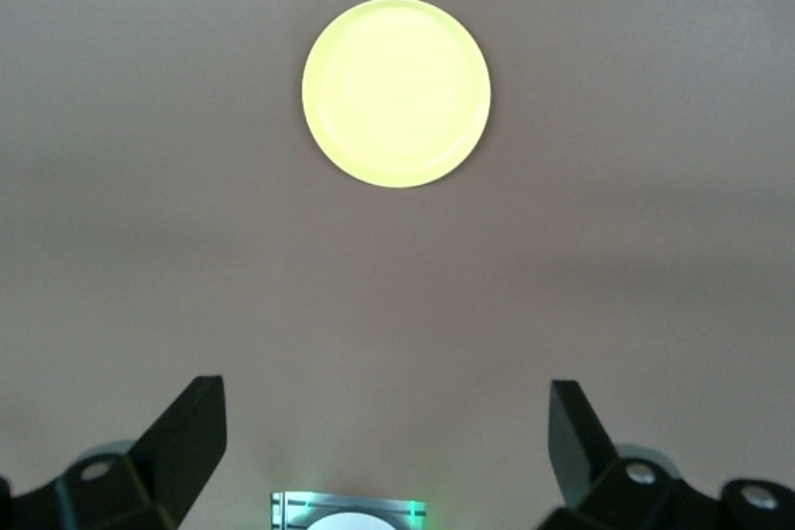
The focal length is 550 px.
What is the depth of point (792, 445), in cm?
65.3
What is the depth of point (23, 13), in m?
0.541
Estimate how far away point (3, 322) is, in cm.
63.1
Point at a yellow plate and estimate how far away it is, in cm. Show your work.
Pixel: (395, 77)
Endpoints: (302, 92), (489, 92)
Size in the image = 489 - 302 = 187 px
Physical size ≈ 18.4 cm
Depth = focal length * physical size / size in the image = 550 * 18.4 / 187 = 54.1 cm
